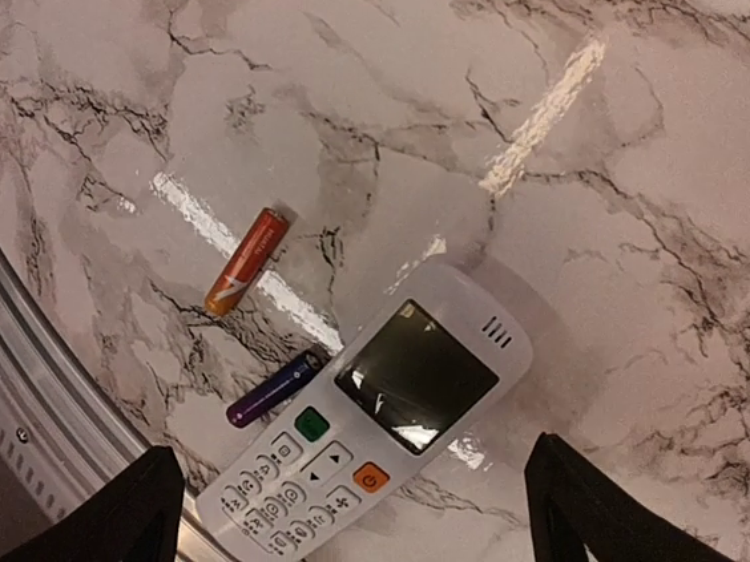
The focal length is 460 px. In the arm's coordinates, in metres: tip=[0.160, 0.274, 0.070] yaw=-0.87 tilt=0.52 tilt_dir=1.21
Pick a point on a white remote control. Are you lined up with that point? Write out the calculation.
White remote control: at (443, 350)
Going straight down, the gripper lands at: (388, 406)
Offset right in the image ~ 0.016 m
Offset up in the image ~ 0.018 m
Image right, in the arm's axes = (cos(yaw), sin(yaw)) = (cos(-0.87), sin(-0.87)) = (0.645, -0.764)
Image up, in the arm's axes = (-sin(yaw), cos(yaw)) = (0.764, 0.645)
Move = offset right * image right + offset up * image up = 0.016 * (0.645, -0.764) + 0.018 * (0.764, 0.645) = (0.024, -0.001) m
New position = tip + move = (0.160, 0.274) + (0.024, -0.001) = (0.184, 0.273) m
Length of the move = sqrt(0.024**2 + (-0.001)**2) = 0.024 m
Lined up (within 0.02 m)? 0.024 >= 0.02, so no
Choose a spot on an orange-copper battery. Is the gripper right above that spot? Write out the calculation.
Orange-copper battery: at (263, 237)
Going straight down, the gripper lands at: (388, 406)
Offset right in the image ~ -0.045 m
Offset up in the image ~ 0.051 m
Image right, in the arm's axes = (cos(yaw), sin(yaw)) = (cos(-0.87), sin(-0.87)) = (0.645, -0.764)
Image up, in the arm's axes = (-sin(yaw), cos(yaw)) = (0.764, 0.645)
Move = offset right * image right + offset up * image up = -0.045 * (0.645, -0.764) + 0.051 * (0.764, 0.645) = (0.010, 0.067) m
New position = tip + move = (0.160, 0.274) + (0.010, 0.067) = (0.170, 0.341) m
Length of the move = sqrt(0.010**2 + 0.067**2) = 0.068 m
Lined up (within 0.02 m)? 0.068 >= 0.02, so no
